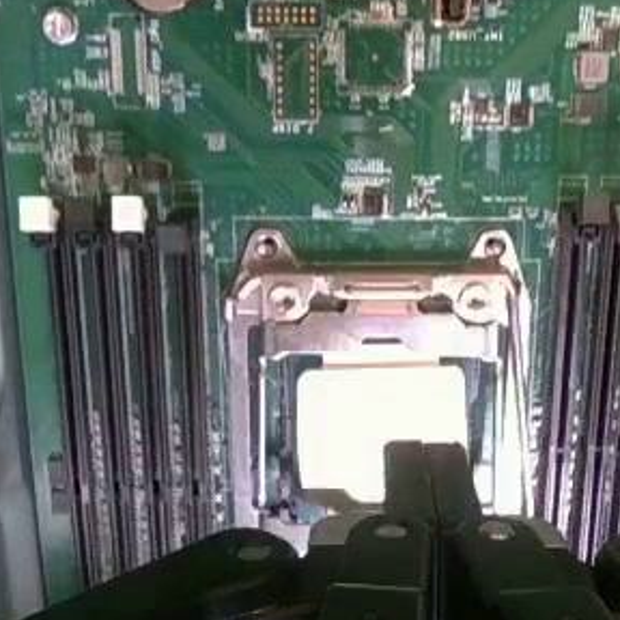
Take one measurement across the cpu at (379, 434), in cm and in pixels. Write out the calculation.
Physical span ≈ 4.3 cm
Opposite edges: (295, 437), (465, 431)
Span in the image = √((465 − 295)² + (437 − 431)²) = 170 px
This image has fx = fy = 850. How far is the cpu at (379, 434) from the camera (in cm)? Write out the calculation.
Depth = focal length × physical span / span in the image = 850 × 4.3 / 170 = 21.5 cm
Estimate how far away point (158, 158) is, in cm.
20.3
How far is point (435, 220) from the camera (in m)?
0.209
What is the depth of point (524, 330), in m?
0.213
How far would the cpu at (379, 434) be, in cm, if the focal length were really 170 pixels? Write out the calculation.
Depth = focal length × physical span / span in the image = 170 × 4.3 / 170 = 4.3 cm
